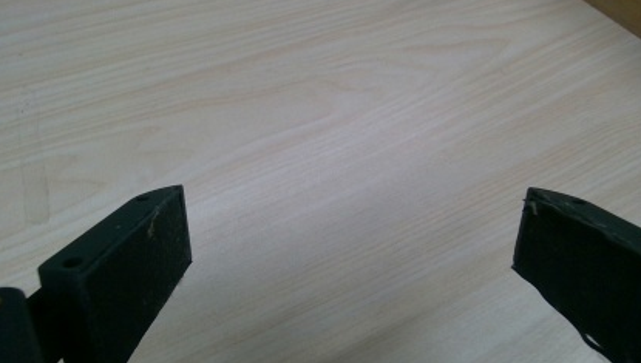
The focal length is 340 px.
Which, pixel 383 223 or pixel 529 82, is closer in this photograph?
pixel 383 223

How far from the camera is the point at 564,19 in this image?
22.1 cm

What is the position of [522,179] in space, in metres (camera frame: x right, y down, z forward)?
(0.096, -0.001, 0.158)

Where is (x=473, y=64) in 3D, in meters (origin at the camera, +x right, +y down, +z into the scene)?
(0.091, -0.070, 0.198)

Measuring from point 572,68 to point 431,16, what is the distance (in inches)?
3.55

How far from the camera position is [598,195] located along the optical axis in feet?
0.506

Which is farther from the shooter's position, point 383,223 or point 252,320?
point 383,223

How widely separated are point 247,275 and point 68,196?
9.0cm

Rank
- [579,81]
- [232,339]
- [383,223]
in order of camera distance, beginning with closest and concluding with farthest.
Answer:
[232,339] → [383,223] → [579,81]

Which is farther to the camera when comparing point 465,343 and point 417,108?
point 417,108

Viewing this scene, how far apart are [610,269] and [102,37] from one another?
0.257 metres

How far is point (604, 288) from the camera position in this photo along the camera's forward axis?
0.066m

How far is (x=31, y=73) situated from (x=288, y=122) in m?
0.149

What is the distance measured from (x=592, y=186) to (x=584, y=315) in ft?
0.378

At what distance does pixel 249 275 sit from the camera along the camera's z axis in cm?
13.3

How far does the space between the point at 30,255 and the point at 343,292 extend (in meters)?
0.127

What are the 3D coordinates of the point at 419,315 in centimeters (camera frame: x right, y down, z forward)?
(3.7, 5.1, 12.6)

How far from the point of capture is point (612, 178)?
0.159m

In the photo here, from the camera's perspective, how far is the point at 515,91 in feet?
0.613

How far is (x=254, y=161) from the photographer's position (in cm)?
16.0

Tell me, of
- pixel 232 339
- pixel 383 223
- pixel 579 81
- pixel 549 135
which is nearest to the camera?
pixel 232 339

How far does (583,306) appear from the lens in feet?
0.232

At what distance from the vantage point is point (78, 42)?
201 millimetres
